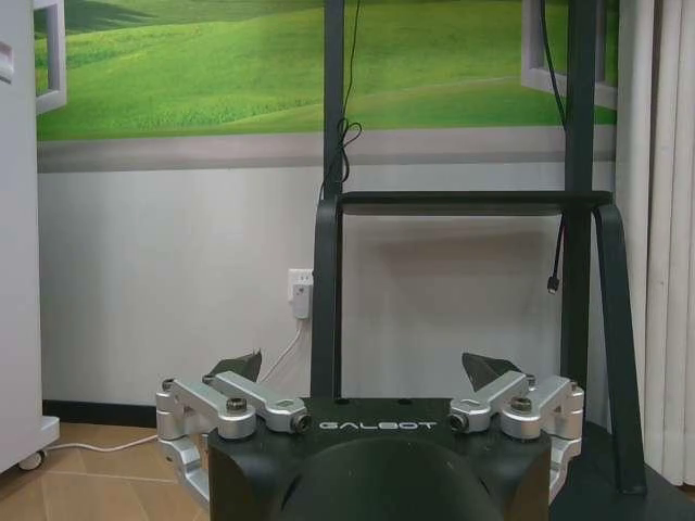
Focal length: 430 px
> need distance point [352, 329] to point [180, 356]
1: 100.6 cm 2: 216.1 cm 3: 46.8 cm
3
> Range to point [134, 431]?
1: 202.4 cm 2: 112.3 cm 3: 364.9 cm
2
> How far do you reckon point [134, 431] is from point [112, 352]?
1: 47.8 cm 2: 22.0 cm
2
> Checking: how far is point [279, 271] from point [225, 167]?
1: 14.0 cm 2: 30.3 cm
2
> Check whether the distance from the camera to point [279, 271] exceeds 300 cm.
1: No 2: Yes
1
